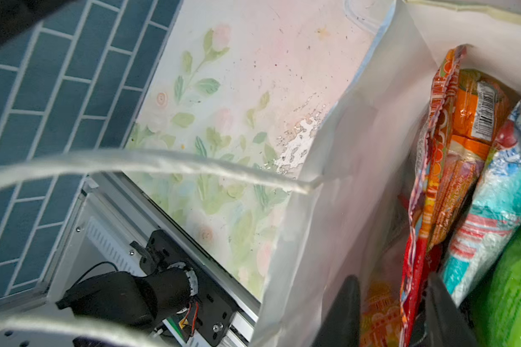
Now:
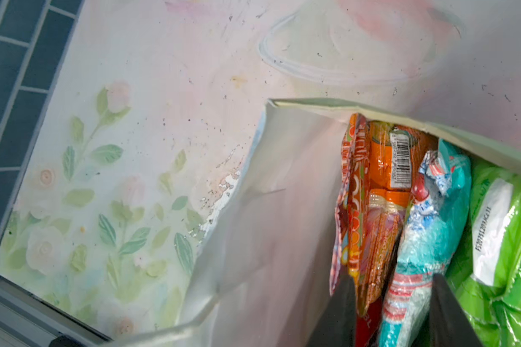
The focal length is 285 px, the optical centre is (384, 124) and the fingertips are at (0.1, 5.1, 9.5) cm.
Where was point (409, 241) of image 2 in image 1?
[488, 185]
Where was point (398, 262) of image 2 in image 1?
[472, 205]
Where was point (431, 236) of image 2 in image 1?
[513, 184]
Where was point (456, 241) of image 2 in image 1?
out of view
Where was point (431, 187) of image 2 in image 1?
[519, 138]
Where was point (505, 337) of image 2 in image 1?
out of view
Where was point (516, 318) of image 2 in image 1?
out of view
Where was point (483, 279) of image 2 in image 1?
out of view
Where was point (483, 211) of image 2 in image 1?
out of view
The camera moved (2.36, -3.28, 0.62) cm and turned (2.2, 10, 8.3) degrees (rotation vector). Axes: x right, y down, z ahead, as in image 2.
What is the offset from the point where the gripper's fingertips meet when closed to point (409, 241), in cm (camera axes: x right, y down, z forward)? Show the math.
Same point in image 1: (488, 185)
Lens distortion: small
With the camera's turn undone = (488, 185) rotated by (-2.2, -10, -8.3) degrees = (443, 182)
Shift in y = 182 − 241 = -59 px
Pixels from centre = 182 − 124 = 58 px
Depth = (focal length × move down − pixels from centre × move ahead) / shift = (285 × (-3.28) − 58 × 0.62) / (-59) = (-934.8 − 35.96) / (-59) = -970.76 / (-59) = 16.5 cm
Right of the camera ≈ 1.4 cm
Down from the camera ≈ 6.3 cm
Offset = (right, down, depth) − fingertips = (1.4, 6.3, 16.5) − (0.1, 5.1, 9.5) = (1.3, 1.2, 7.0) cm
If I closed now, would that point be between the fingertips? no
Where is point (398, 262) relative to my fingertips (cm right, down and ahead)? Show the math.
Same point in image 1: (472, 205)
Lens distortion: small
With the camera's turn undone = (472, 205) rotated by (-2.2, -10, -8.3) degrees = (432, 204)
Shift in y = 204 − 262 = -58 px
Pixels from centre = 204 − 124 = 80 px
Depth = (focal length × move down − pixels from centre × move ahead) / shift = (285 × (-3.28) − 80 × 0.62) / (-58) = (-934.8 − 49.6) / (-58) = -984.4 / (-58) = 17.0 cm
Right of the camera ≈ 0.8 cm
Down from the camera ≈ 7.7 cm
Offset = (right, down, depth) − fingertips = (0.8, 7.7, 17.0) − (0.1, 5.1, 9.5) = (0.7, 2.6, 7.5) cm
If I closed now, would that point be between the fingertips? no
